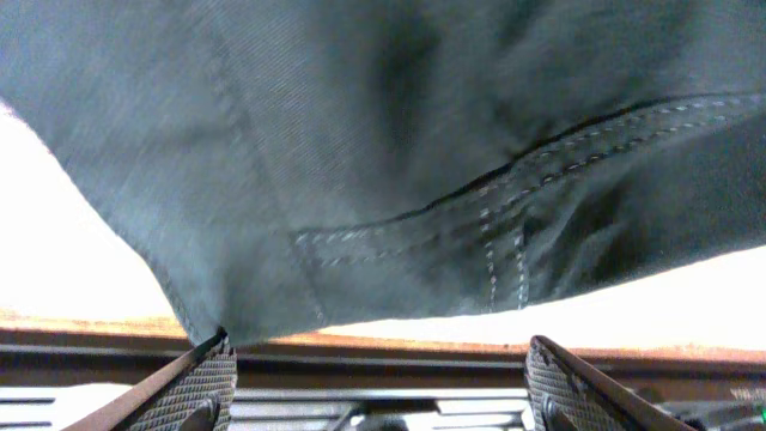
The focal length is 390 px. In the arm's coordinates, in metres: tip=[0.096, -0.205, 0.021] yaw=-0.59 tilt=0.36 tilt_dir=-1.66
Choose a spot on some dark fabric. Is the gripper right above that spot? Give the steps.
Dark fabric: at (354, 161)
Where the gripper would land: (362, 253)
Gap right in the picture ~ -0.001 m
Gap up in the picture ~ 0.028 m
Picture right, in the arm's axes = (cos(yaw), sin(yaw)) = (cos(-0.59), sin(-0.59)) = (0.831, -0.556)
Picture up, in the arm's axes = (-sin(yaw), cos(yaw)) = (0.556, 0.831)
Move = gap right * picture right + gap up * picture up = -0.001 * (0.831, -0.556) + 0.028 * (0.556, 0.831) = (0.015, 0.024) m
Goal = tip + move = (0.096, -0.205) + (0.015, 0.024) = (0.111, -0.181) m
Distance to move = sqrt(0.015**2 + 0.024**2) = 0.028 m
Lined up (within 0.02 m)? 0.028 >= 0.02, so no
